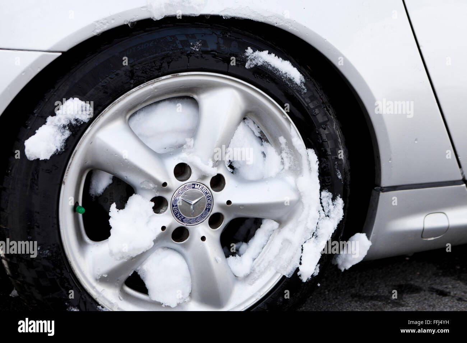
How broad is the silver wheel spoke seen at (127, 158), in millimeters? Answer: 72 mm
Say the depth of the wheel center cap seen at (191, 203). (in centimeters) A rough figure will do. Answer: 111 cm
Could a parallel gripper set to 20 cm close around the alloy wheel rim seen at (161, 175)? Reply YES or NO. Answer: NO
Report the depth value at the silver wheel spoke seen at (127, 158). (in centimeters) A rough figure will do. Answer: 108 cm
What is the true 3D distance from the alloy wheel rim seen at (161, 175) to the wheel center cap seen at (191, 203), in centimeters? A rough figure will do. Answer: 7 cm
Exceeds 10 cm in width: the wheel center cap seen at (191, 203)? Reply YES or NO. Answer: NO
